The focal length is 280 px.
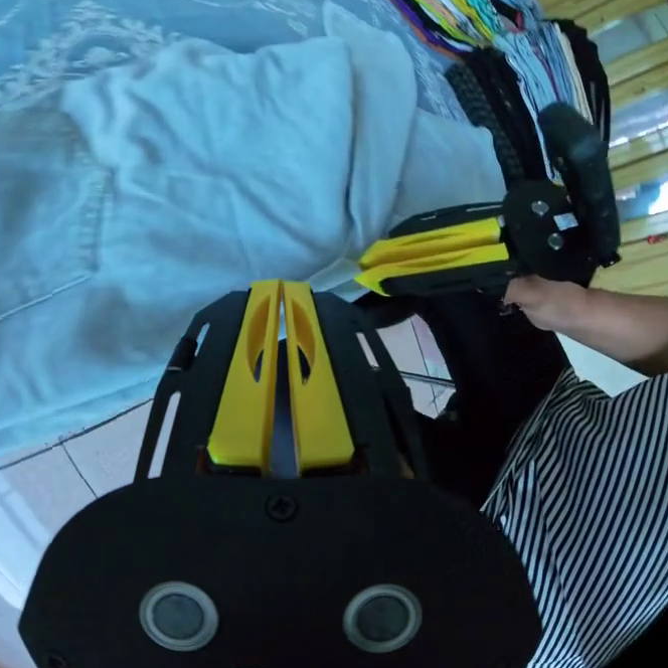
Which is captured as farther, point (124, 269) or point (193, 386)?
point (124, 269)

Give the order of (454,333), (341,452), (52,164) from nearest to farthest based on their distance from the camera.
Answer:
(341,452) < (52,164) < (454,333)

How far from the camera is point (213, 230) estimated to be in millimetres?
235

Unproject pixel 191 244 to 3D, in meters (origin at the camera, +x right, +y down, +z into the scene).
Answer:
(-0.127, -0.079, 0.222)

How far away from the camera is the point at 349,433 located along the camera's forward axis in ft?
0.241

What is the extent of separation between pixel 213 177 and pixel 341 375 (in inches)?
10.00

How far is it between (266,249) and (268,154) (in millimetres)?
110

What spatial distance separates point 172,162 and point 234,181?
0.068 meters

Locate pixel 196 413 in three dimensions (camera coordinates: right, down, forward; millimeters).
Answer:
(-36, 22, 68)

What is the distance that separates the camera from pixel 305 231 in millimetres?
293

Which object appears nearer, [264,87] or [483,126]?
[264,87]

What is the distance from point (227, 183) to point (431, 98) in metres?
0.625

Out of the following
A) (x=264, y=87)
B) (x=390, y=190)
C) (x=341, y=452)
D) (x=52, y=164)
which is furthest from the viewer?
(x=390, y=190)

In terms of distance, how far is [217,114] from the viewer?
22.0 centimetres

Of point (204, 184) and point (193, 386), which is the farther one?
point (204, 184)

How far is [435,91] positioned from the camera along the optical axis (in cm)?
54.9

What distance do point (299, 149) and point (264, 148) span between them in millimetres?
41

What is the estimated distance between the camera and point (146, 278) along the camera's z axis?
0.650ft

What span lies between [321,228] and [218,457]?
282mm

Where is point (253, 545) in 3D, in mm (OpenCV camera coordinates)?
(-13, 41, 44)

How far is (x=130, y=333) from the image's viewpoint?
0.621 ft

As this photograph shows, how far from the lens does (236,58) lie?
207 millimetres

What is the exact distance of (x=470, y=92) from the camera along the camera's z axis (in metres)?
0.573
